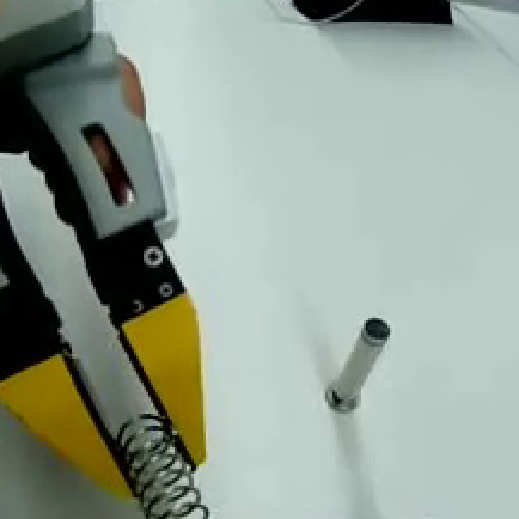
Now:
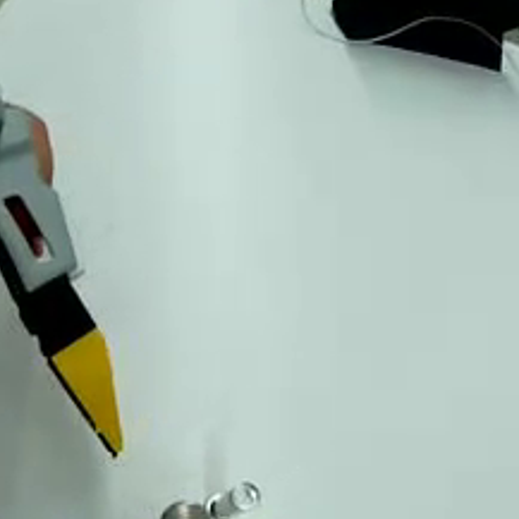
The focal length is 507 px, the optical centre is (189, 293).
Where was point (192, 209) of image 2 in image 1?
[225, 162]
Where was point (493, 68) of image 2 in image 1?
[447, 22]
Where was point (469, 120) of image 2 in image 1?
[439, 63]
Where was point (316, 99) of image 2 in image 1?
[303, 68]
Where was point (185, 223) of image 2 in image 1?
[223, 173]
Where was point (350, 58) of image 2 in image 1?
[320, 36]
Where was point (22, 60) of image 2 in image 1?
hidden
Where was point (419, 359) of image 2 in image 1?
[466, 242]
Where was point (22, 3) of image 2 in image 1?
hidden
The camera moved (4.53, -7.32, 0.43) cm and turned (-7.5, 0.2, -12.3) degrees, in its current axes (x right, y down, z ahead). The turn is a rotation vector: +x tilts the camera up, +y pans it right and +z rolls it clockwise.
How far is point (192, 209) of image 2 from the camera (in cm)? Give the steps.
Match in image 1: (225, 162)
Lens distortion: small
With the camera's turn undone = (225, 162) rotated by (7.5, -0.2, 12.3) degrees = (260, 100)
Shift in y = 100 − 209 = -109 px
Pixels from centre = 100 − 293 = -193 px
Depth = (focal length × move down − pixels from centre × move ahead) / shift = (507 × (-7.32) − (-193) × 0.43) / (-109) = (-3711.24 − (-82.99)) / (-109) = -3628.25 / (-109) = 33.3 cm
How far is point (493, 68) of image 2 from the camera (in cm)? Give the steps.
Match in image 1: (447, 22)
Lens distortion: too large to triangulate
Estimated depth ≈ 49.6 cm
